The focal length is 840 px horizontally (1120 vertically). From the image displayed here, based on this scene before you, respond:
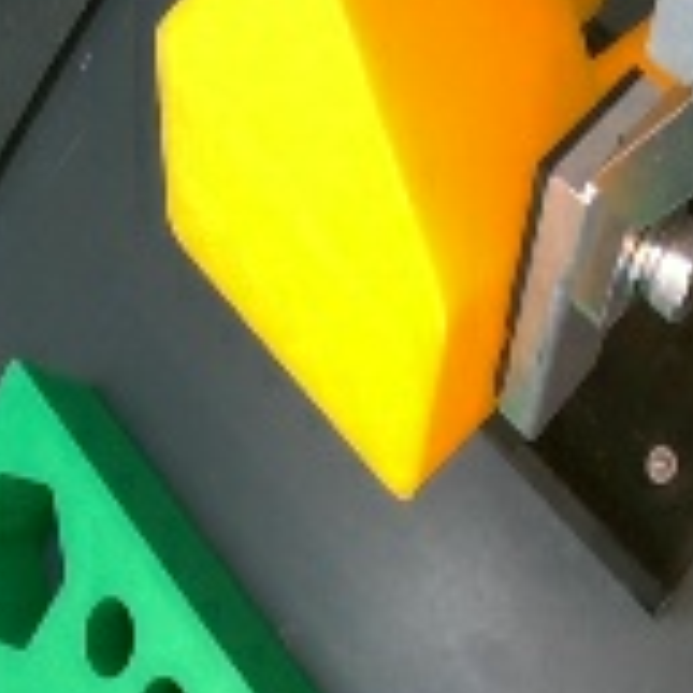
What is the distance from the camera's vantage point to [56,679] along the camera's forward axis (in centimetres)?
30.9

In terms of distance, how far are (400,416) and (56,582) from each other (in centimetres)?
29.0

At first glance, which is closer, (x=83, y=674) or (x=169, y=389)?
(x=83, y=674)

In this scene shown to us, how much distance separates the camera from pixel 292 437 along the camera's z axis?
1.135ft

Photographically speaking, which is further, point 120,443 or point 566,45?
point 120,443

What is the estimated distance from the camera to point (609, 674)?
291 millimetres

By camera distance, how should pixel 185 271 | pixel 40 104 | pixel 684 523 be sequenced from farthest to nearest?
pixel 40 104, pixel 185 271, pixel 684 523

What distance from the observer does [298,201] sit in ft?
0.416

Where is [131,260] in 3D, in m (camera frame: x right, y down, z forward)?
(-0.099, -0.029, 0.387)

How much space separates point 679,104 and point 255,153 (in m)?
0.060

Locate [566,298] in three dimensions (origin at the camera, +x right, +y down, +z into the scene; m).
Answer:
(0.030, -0.005, 0.115)

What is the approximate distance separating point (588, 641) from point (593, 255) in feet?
0.691

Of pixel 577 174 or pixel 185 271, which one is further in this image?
pixel 185 271

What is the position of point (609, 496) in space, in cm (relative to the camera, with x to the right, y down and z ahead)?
(9.2, 4.0, 29.4)

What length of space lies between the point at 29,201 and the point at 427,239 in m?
0.345

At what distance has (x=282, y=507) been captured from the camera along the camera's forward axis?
1.125 feet

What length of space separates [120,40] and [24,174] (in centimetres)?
7.0

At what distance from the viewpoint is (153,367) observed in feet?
1.230

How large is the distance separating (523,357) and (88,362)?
298mm

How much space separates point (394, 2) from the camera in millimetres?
118

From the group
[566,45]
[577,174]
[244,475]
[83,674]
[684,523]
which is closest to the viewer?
[577,174]

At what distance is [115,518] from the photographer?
1.020 feet

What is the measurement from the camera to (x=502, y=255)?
12.1cm
